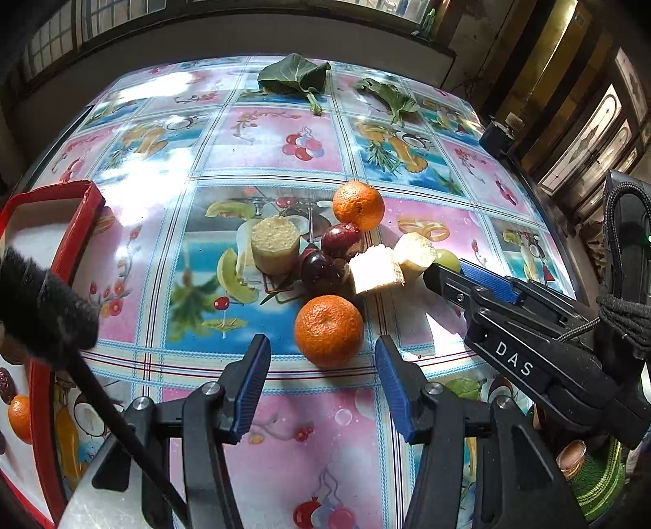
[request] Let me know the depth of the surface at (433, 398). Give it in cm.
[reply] 7.0 centimeters
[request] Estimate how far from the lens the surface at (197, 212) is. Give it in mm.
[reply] 165 millimeters
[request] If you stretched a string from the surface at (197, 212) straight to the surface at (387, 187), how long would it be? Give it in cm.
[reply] 16.2 centimeters
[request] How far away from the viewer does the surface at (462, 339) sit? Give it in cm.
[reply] 15.8 centimeters
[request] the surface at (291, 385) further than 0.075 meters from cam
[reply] Yes
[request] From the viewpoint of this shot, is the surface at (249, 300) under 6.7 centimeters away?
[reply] No
